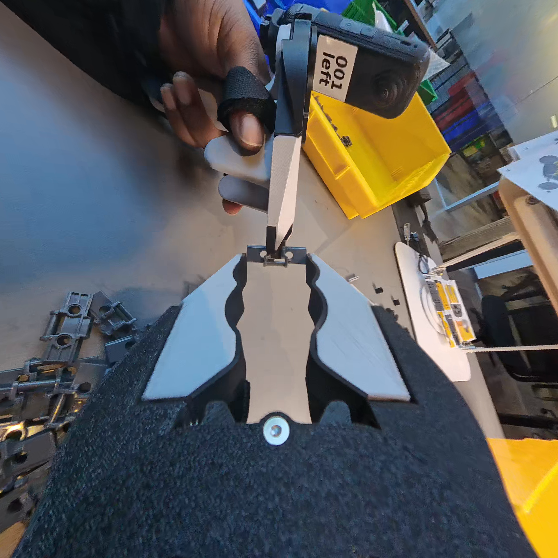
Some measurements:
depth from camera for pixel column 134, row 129 Roughly 186 mm from the viewpoint.
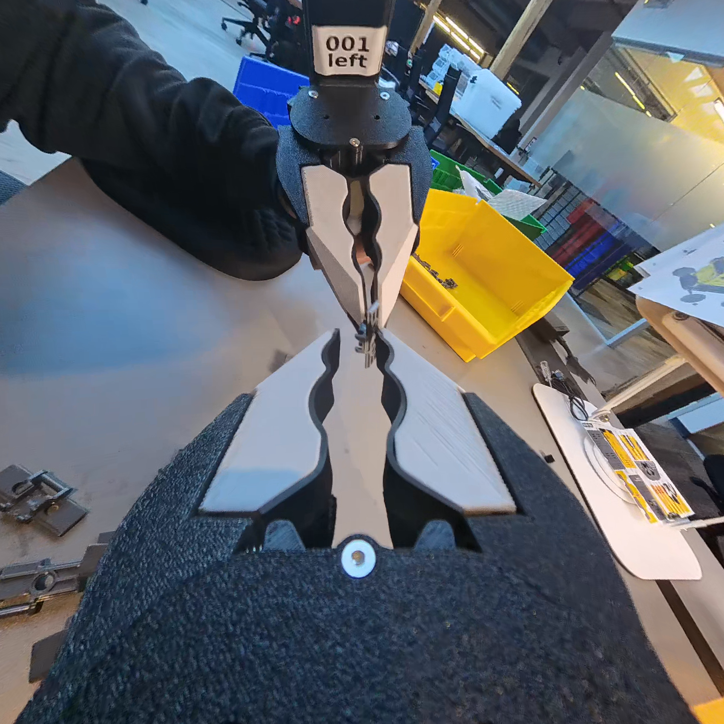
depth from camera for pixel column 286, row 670 Roughly 40 mm from the viewpoint.
